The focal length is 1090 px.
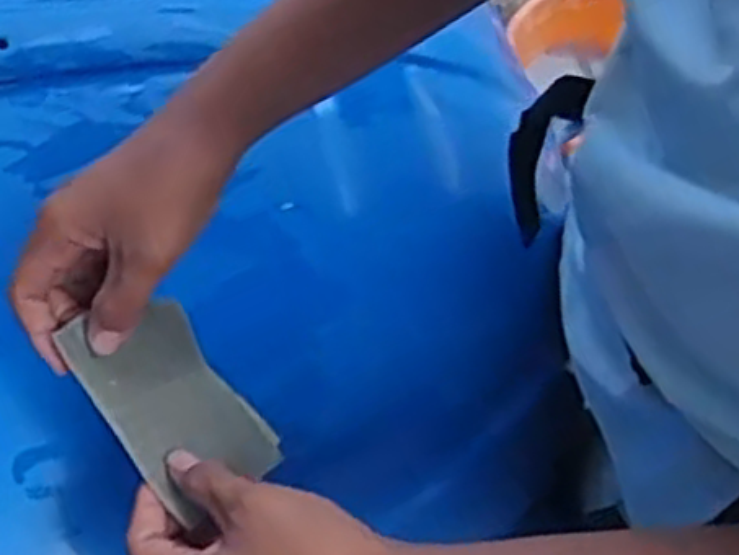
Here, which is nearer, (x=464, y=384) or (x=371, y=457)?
(x=371, y=457)

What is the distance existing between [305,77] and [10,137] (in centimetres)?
22.3

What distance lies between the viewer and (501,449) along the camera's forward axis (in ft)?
2.584

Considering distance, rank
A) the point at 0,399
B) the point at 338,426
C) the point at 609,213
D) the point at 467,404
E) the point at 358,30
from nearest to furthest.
the point at 609,213 → the point at 358,30 → the point at 0,399 → the point at 338,426 → the point at 467,404

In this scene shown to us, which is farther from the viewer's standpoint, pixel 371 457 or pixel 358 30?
pixel 371 457

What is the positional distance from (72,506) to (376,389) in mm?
204

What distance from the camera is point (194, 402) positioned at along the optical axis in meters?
0.541

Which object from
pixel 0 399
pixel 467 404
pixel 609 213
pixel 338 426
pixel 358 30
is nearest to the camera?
pixel 609 213

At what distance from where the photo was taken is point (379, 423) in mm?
696

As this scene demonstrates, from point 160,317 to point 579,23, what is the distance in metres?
0.478

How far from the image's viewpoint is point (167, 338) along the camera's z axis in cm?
53.9

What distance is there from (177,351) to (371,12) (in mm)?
190

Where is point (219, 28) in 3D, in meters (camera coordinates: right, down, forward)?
(-0.099, -0.165, 0.720)

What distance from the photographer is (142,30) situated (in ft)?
2.274

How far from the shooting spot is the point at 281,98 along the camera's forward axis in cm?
50.7

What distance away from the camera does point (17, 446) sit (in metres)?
0.592

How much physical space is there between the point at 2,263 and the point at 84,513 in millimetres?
148

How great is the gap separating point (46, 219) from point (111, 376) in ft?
0.264

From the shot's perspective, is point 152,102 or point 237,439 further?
point 152,102

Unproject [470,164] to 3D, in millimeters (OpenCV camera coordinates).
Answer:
(83, -93, 897)

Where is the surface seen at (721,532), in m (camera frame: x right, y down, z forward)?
(0.147, 0.106, 0.459)

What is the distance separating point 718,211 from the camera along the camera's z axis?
359 millimetres

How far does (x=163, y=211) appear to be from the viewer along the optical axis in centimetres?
48.5
